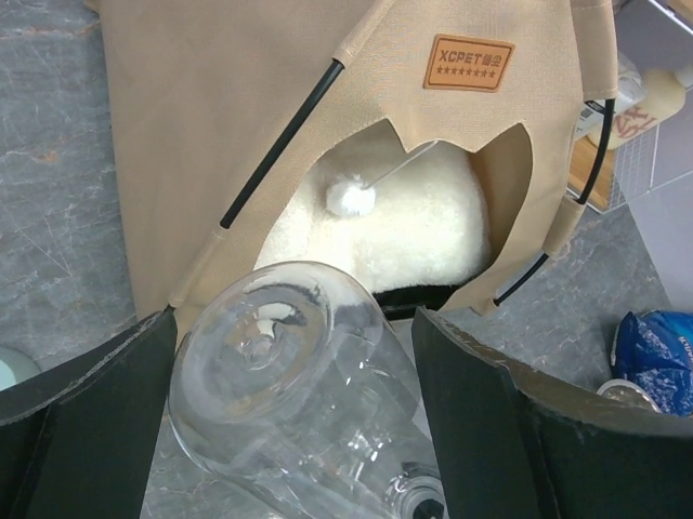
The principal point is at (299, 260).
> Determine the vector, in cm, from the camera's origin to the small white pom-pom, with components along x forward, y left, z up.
(38.9, -4.3, 5.3)
